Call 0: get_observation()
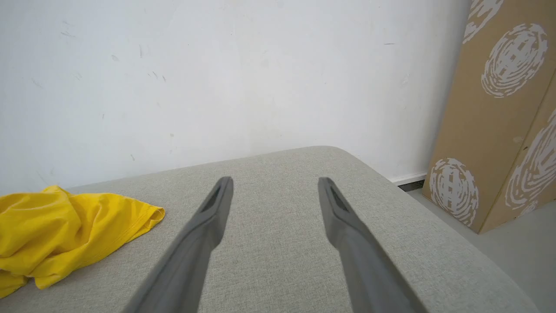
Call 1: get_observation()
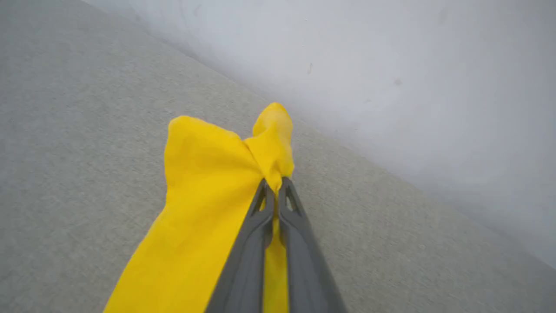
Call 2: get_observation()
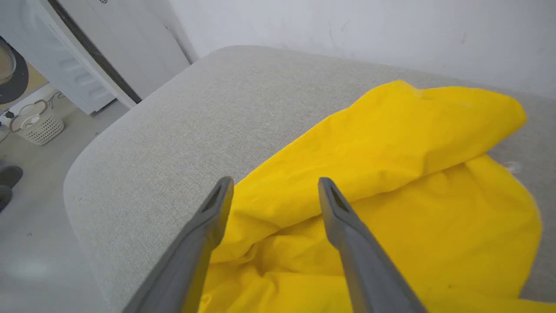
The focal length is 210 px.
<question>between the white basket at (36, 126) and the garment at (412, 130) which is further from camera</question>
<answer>white basket</answer>
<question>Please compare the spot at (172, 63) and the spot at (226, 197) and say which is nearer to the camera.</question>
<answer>spot at (226, 197)</answer>
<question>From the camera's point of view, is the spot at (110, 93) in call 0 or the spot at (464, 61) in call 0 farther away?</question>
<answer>spot at (464, 61) in call 0</answer>
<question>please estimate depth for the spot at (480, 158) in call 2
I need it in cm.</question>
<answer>15.5</answer>
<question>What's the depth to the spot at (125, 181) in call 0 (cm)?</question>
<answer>45.9</answer>
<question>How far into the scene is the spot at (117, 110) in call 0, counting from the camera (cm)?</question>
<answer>54.7</answer>
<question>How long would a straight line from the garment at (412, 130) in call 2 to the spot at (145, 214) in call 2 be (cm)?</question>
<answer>29.3</answer>
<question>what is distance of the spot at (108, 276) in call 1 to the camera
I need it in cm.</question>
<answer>14.8</answer>
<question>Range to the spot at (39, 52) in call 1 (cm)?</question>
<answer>25.2</answer>
